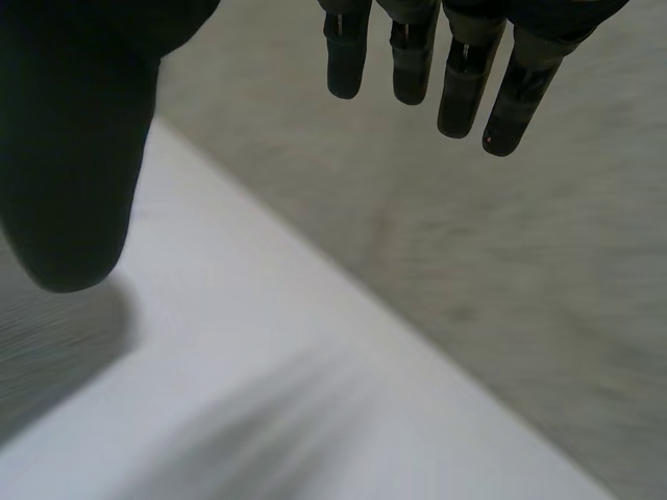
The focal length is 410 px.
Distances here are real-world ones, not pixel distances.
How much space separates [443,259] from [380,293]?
0.116 meters

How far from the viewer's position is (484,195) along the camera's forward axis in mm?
581

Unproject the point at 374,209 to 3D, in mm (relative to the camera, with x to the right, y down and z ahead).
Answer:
(72, -59, 660)

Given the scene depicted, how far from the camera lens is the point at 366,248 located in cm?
67.2

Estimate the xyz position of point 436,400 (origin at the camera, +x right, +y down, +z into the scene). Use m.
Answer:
(0.133, 0.192, 0.510)

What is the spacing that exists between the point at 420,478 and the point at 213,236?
0.383 m

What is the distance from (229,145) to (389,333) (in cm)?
46.2

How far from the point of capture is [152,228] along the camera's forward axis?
0.504 metres

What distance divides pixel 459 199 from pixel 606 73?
23.2cm

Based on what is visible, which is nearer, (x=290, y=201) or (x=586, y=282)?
(x=586, y=282)

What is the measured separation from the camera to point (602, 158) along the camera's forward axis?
51.1 cm

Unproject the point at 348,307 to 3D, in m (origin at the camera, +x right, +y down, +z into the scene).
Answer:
(0.027, 0.089, 0.599)

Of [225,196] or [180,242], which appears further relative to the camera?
[225,196]

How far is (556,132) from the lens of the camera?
0.533m

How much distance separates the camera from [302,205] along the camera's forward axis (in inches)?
28.35

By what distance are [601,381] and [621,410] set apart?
0.137ft

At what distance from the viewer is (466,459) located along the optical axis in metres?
0.441

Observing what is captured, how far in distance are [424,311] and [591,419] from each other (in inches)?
10.15

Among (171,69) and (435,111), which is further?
(171,69)

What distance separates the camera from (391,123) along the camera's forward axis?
0.634m

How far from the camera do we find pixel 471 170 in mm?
586
